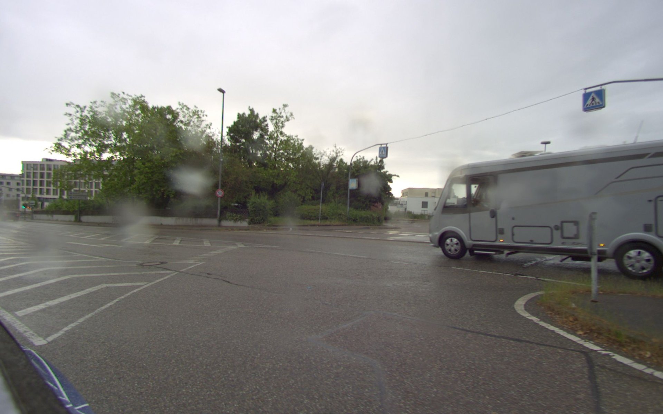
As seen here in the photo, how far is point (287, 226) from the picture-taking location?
25.2 m

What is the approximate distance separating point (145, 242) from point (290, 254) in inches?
360

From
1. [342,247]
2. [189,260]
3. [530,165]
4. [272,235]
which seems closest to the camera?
[530,165]

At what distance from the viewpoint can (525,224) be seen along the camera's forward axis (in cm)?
815

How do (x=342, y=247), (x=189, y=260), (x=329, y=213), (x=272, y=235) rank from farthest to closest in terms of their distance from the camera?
(x=329, y=213) → (x=272, y=235) → (x=342, y=247) → (x=189, y=260)

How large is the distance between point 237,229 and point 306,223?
524cm

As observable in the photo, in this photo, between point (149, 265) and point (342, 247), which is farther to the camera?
point (342, 247)

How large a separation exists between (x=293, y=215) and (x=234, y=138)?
9638 millimetres

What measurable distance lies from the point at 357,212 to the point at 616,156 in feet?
71.6

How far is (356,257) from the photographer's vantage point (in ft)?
32.5

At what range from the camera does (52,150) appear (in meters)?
42.3

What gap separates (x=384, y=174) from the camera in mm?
33773

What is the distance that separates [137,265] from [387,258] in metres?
6.80

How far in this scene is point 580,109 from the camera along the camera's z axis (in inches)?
281

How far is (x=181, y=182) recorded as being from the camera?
112 feet

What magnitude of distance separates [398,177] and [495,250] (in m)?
25.8

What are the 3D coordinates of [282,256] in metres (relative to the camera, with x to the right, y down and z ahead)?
(-1.33, 1.50, 10.52)

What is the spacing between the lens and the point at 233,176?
27.7 metres

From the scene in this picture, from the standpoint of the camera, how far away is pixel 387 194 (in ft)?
111

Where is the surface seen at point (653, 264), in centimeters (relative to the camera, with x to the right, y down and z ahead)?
(610, 107, 642)

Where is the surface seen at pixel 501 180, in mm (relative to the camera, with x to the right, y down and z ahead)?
(5308, -748, 10444)

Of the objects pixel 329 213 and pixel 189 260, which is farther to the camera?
pixel 329 213
